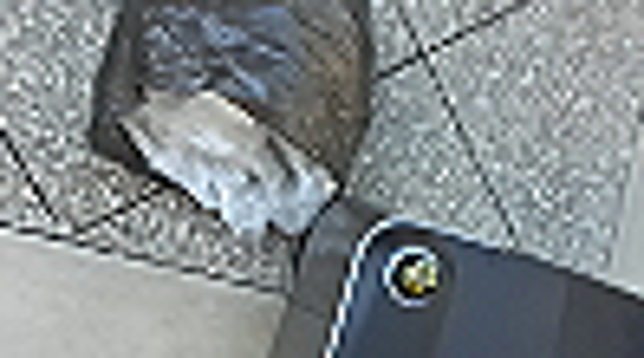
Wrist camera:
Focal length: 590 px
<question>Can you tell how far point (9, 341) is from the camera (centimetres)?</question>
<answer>about 76.0 cm</answer>
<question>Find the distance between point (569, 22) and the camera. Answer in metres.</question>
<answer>about 0.956 m</answer>
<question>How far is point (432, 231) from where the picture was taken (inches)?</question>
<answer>about 21.4 in</answer>
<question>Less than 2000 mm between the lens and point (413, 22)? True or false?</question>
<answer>true</answer>
